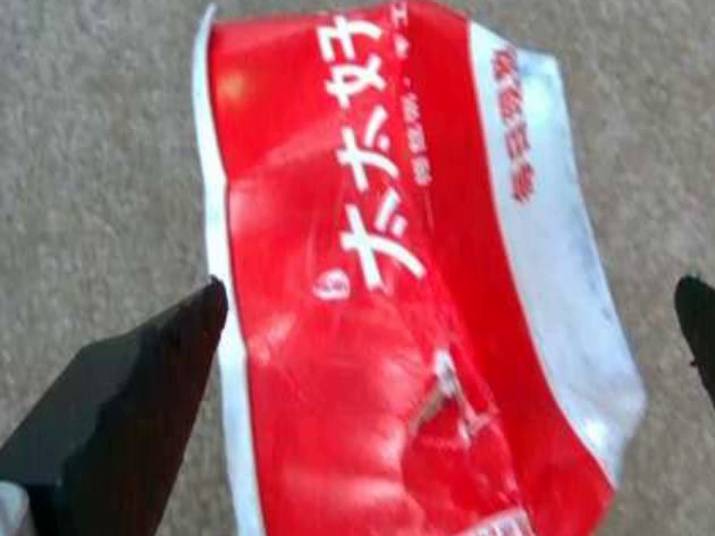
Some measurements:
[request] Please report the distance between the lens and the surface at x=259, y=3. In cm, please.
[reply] 22.3cm
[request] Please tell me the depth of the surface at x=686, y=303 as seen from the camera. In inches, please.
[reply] 4.4in
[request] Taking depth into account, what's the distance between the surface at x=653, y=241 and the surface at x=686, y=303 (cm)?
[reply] 12.0cm
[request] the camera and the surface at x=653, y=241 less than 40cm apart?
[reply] yes
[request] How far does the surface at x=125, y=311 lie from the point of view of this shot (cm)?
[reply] 18.0cm
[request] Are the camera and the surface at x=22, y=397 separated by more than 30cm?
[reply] no
